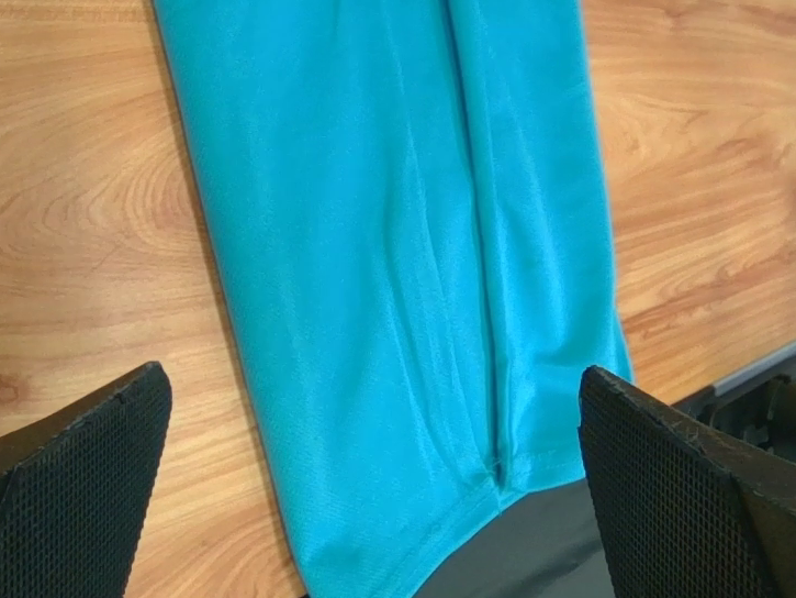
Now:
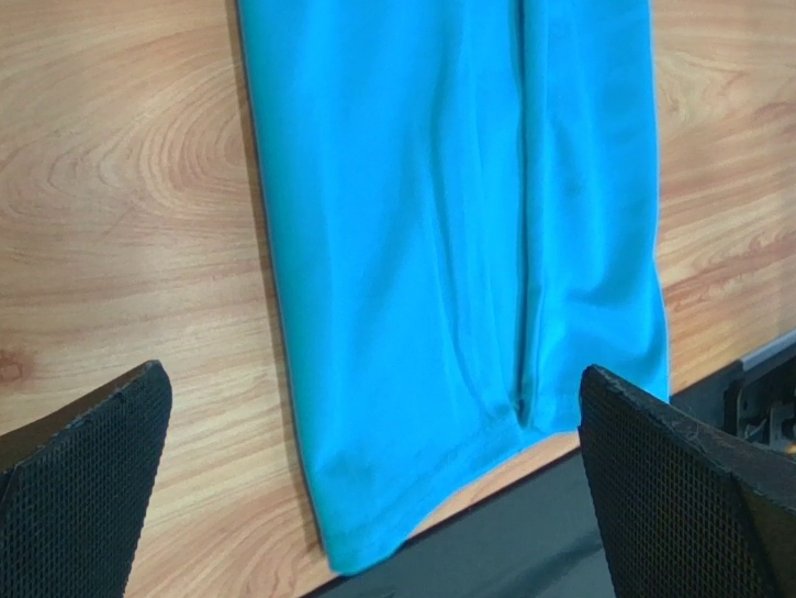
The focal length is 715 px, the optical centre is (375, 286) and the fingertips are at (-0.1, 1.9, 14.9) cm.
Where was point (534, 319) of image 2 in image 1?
[503, 389]
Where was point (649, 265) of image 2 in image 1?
[610, 319]
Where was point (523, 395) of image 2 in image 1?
[498, 459]
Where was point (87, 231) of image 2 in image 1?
[77, 267]
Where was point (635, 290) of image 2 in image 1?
[599, 345]
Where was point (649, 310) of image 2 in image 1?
[613, 359]
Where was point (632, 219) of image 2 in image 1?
[590, 280]
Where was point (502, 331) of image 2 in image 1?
[472, 403]
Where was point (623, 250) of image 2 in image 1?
[583, 310]
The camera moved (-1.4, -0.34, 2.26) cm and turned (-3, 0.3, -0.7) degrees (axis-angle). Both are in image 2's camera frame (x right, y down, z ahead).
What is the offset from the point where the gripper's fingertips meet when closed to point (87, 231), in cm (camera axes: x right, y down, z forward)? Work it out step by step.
In image 1: (77, 267)
Lens distortion: small
With the camera's turn undone = (77, 267) rotated by (3, -0.3, 0.7) degrees = (72, 226)
Parallax in x = 72 − 87 = -15 px
Pixels from centre = 72 − 375 = -303 px
Depth = (focal length × move right − pixels from centre × move ahead) ÷ parallax = (715 × (-1.4) − (-303) × 2.26) ÷ (-15) = (-1001 − (-684.78)) ÷ (-15) = -316.22 ÷ (-15) = 21.1 cm
Right of the camera = (x − centre x) × depth ÷ focal length = (87 − 375) × 21.1 ÷ 715 = -8.5 cm
Down from the camera = (y − centre y) × depth ÷ focal length = (231 − 286) × 21.1 ÷ 715 = -1.6 cm
Offset = (right, down, depth) − fingertips = (-8.5, -1.6, 21.1) − (-0.1, 1.9, 14.9) = (-8.4, -3.5, 6.2) cm
Is that point where the fingertips would close? no
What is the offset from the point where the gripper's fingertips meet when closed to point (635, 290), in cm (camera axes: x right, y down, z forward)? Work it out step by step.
In image 1: (599, 345)
Lens distortion: small
With the camera's turn undone = (599, 345) rotated by (3, -0.3, 0.7) degrees = (594, 310)
Parallax in x = 594 − 635 = -41 px
Pixels from centre = 594 − 375 = 219 px
Depth = (focal length × move right − pixels from centre × move ahead) ÷ parallax = (715 × (-1.4) − 219 × 2.26) ÷ (-41) = (-1001 − 494.94) ÷ (-41) = -1495.94 ÷ (-41) = 36.5 cm
Right of the camera = (x − centre x) × depth ÷ focal length = (635 − 375) × 36.5 ÷ 715 = 13.3 cm
Down from the camera = (y − centre y) × depth ÷ focal length = (290 − 286) × 36.5 ÷ 715 = 0.2 cm
Offset = (right, down, depth) − fingertips = (13.3, 0.2, 36.5) − (-0.1, 1.9, 14.9) = (13.4, -1.7, 21.6) cm
Is that point where the fingertips would close? no
